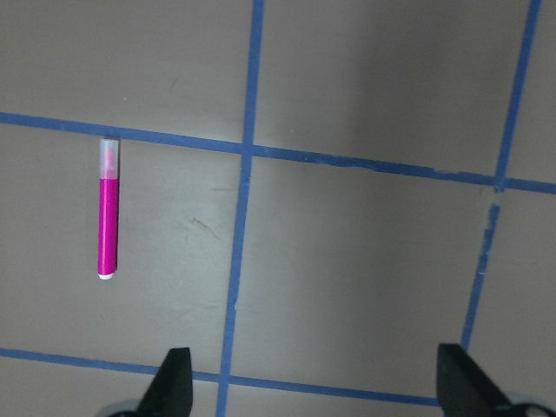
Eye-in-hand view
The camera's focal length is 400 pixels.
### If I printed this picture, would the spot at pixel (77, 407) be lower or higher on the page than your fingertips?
The spot at pixel (77, 407) is lower in the picture.

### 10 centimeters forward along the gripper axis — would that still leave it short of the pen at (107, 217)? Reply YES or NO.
YES

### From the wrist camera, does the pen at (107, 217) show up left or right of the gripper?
Left, judging by the image.

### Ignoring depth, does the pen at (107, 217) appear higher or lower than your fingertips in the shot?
In the shot, the pen at (107, 217) appears higher than the fingertips.

